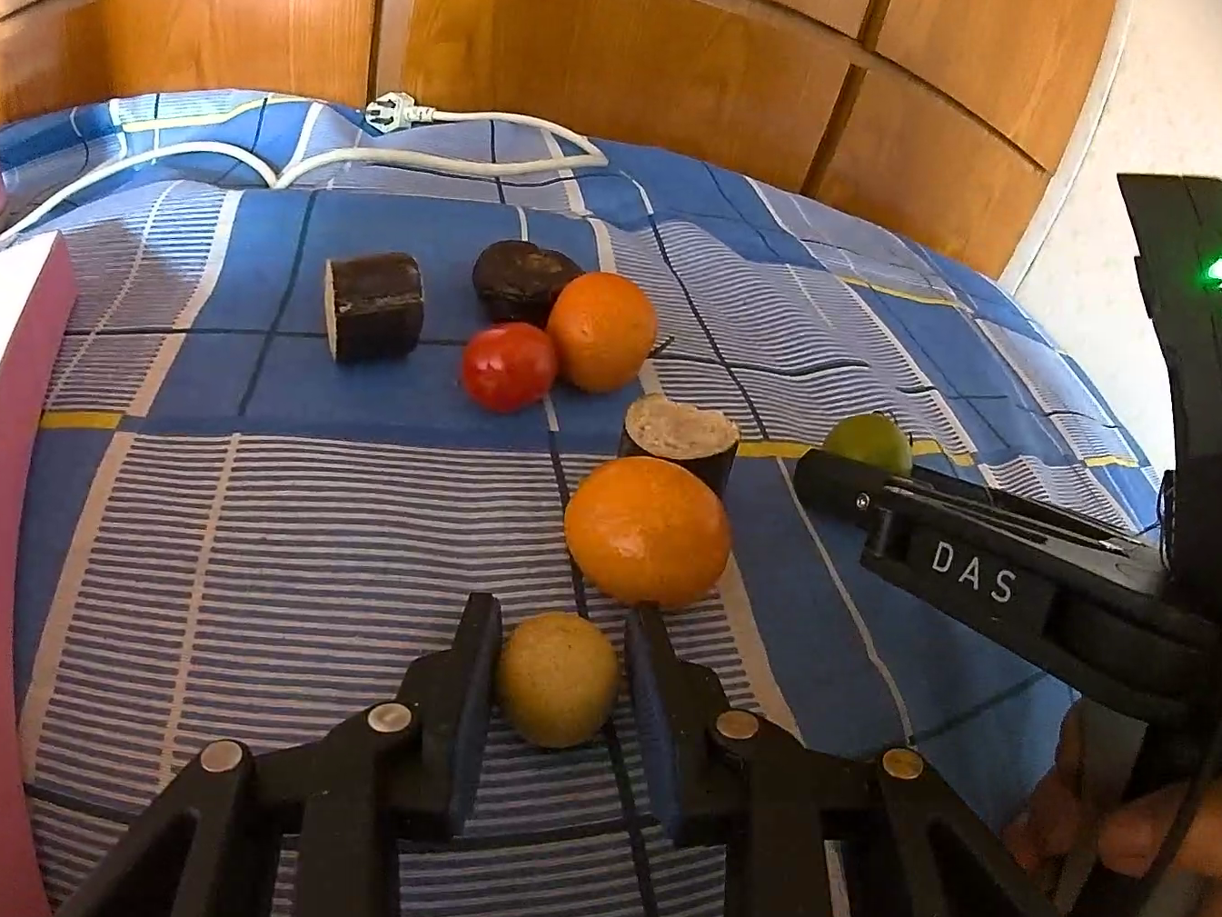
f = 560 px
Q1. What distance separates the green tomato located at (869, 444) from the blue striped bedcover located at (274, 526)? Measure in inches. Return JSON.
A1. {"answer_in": 6.8}

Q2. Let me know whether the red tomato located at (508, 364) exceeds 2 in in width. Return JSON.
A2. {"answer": false}

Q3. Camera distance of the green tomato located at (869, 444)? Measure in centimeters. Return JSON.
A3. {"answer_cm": 15.7}

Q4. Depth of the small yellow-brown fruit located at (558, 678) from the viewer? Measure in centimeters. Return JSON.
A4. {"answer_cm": 9.8}

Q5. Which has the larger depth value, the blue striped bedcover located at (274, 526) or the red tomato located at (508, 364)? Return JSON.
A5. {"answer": "red tomato"}

